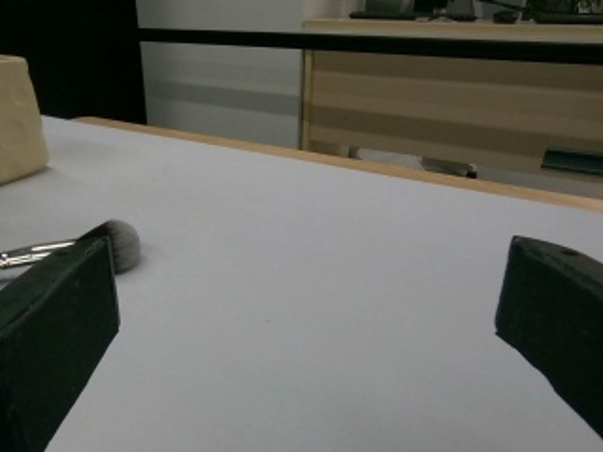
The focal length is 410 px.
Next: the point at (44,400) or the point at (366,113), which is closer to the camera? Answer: The point at (44,400)
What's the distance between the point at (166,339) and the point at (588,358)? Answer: 17.9 cm
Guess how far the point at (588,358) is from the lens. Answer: 7.6 cm
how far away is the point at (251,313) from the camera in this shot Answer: 22.6 cm
